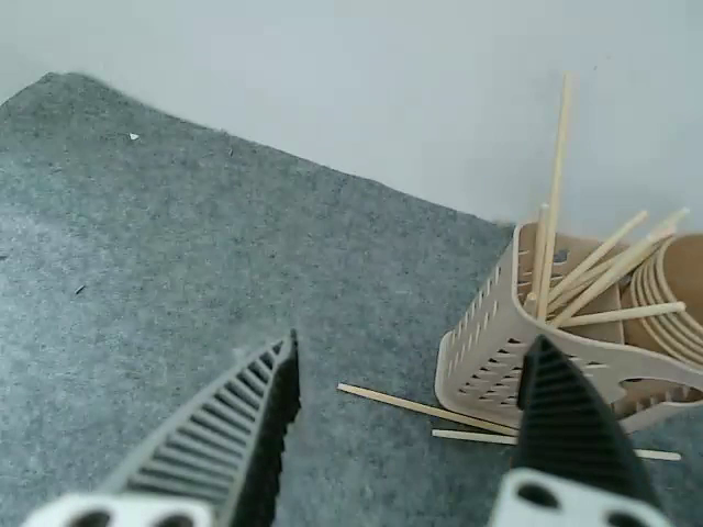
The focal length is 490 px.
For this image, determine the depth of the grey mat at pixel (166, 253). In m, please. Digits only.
0.418

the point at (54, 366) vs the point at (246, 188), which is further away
point at (246, 188)

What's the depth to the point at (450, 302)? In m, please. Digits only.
0.432

